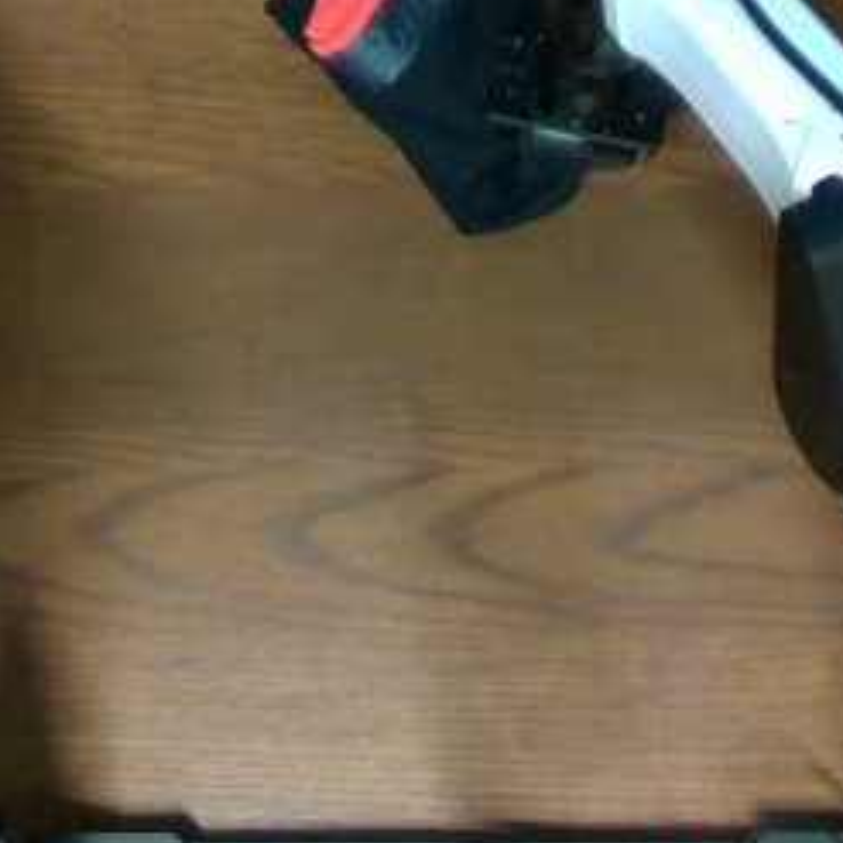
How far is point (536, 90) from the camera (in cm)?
86.4
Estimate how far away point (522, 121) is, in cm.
86.5
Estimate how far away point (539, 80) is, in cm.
85.3
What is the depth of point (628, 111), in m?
0.866
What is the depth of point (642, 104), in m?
0.868
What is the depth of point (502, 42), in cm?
87.6
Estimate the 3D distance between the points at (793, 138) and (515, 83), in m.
0.296
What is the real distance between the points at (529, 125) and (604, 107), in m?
0.044
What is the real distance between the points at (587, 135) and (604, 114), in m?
0.016
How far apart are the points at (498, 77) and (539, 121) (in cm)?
3.5
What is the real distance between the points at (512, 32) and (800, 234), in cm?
35.6
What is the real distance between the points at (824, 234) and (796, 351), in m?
0.067
